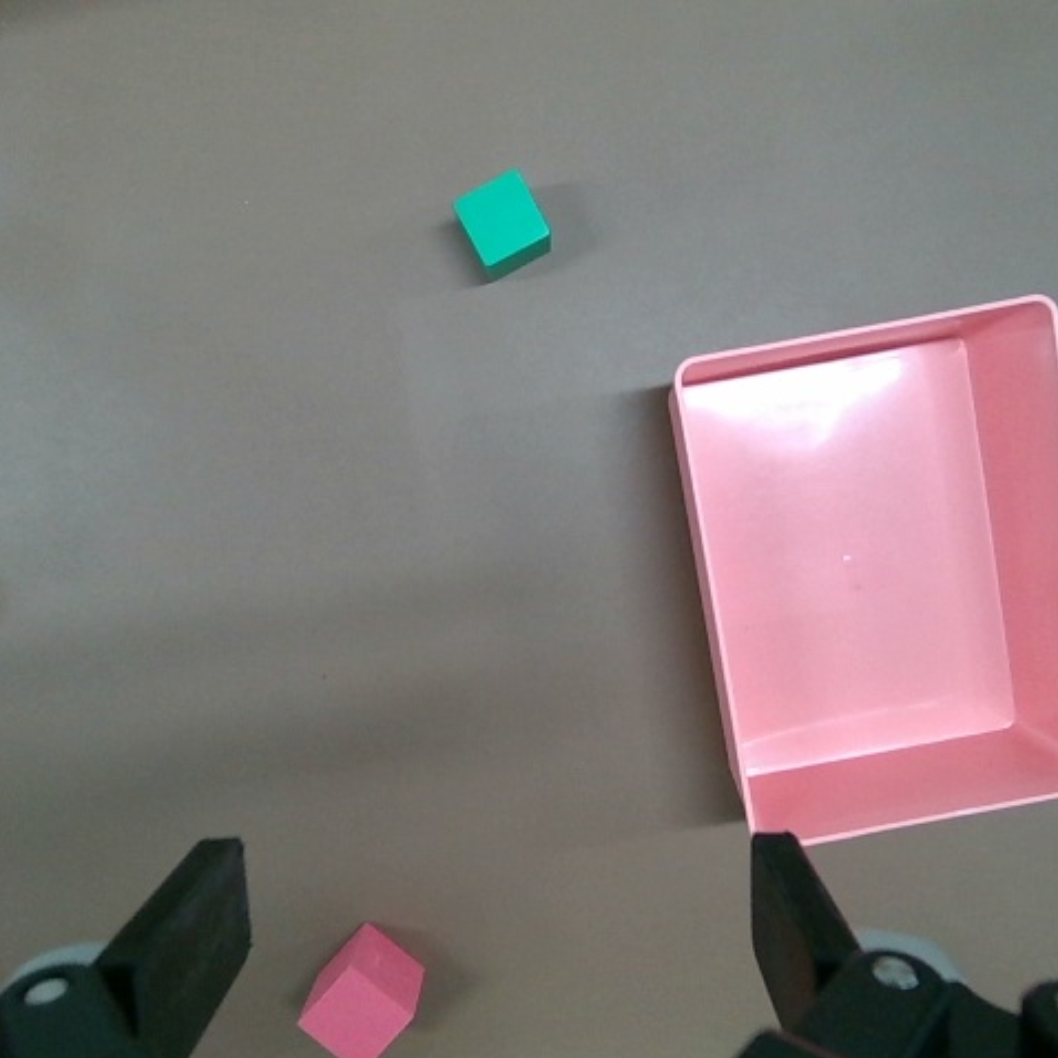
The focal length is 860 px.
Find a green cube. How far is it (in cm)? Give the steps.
Location: (499, 215)
Opposite edges: (483, 184), (524, 262)
Size in the image = sqrt((524 - 483)**2 + (262 - 184)**2) = 88 px
Real size ~ 5.6 cm
Depth = focal length * real size / size in the image = 860 * 5.6 / 88 = 54.7 cm
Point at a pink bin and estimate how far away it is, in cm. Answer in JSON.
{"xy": [884, 492], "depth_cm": 62.6}
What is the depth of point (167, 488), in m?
0.625
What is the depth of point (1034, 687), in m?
0.617
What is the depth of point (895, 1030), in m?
0.093
